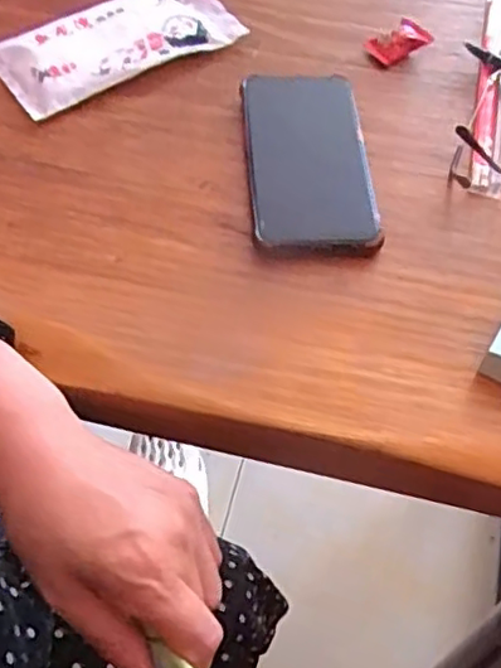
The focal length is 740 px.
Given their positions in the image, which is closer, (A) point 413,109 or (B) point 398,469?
(B) point 398,469

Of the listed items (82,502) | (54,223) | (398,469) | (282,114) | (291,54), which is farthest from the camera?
(291,54)

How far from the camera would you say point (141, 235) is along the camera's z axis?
0.454m

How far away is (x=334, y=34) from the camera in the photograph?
0.580 m

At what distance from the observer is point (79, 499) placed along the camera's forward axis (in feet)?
1.065

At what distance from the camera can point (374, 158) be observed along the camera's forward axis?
0.499m

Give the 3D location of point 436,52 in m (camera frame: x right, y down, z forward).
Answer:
(0.139, -0.210, 0.561)

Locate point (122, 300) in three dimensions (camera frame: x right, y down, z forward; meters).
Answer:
(-0.073, -0.019, 0.425)

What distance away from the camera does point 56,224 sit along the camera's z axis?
18.04 inches

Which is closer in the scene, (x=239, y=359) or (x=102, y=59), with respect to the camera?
(x=239, y=359)

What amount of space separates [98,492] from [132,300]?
13.2cm

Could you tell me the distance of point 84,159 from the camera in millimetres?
492

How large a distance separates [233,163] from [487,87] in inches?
7.78

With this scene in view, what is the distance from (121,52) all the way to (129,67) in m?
0.016

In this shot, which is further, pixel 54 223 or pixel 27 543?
pixel 54 223

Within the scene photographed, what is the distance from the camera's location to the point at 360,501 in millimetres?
1123

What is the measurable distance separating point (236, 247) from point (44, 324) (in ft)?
0.400

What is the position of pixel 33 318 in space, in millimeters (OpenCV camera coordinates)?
(-123, -9, 420)

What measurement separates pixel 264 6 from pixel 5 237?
0.297 meters

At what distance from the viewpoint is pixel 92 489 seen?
330 millimetres

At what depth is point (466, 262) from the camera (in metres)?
0.446

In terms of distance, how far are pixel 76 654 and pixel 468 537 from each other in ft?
2.415

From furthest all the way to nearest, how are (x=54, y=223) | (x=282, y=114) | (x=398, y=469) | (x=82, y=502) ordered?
(x=282, y=114) > (x=54, y=223) > (x=398, y=469) > (x=82, y=502)
